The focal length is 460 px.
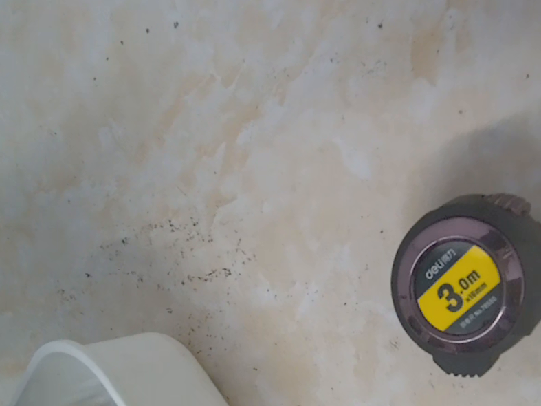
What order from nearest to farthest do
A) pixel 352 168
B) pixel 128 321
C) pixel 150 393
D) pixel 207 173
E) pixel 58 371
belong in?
1. pixel 352 168
2. pixel 150 393
3. pixel 207 173
4. pixel 58 371
5. pixel 128 321

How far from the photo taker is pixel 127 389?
24.6cm

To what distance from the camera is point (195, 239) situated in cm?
29.5

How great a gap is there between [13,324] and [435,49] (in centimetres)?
41.0

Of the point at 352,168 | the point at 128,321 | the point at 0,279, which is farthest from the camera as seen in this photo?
the point at 0,279

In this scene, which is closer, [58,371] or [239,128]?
[239,128]

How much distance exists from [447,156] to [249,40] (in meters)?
0.118

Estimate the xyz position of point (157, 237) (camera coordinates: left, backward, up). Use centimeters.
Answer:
(6.7, -31.6, -2.3)

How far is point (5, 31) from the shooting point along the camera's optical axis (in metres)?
0.396

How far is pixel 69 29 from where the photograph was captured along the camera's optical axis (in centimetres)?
34.9

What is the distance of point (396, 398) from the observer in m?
0.212

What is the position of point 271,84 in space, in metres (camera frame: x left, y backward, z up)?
(-0.004, -0.250, 0.052)

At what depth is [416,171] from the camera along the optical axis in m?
0.201

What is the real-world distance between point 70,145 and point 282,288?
189 millimetres

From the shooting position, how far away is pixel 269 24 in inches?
9.78

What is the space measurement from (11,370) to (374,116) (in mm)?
409

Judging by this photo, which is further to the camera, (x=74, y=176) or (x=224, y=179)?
(x=74, y=176)

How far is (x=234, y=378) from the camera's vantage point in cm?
28.4

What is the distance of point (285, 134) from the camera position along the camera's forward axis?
9.70 inches

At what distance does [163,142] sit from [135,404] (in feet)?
0.461

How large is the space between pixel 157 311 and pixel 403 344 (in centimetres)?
17.8

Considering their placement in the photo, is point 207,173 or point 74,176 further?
point 74,176

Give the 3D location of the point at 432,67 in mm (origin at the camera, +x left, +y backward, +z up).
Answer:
(-68, -195, 52)
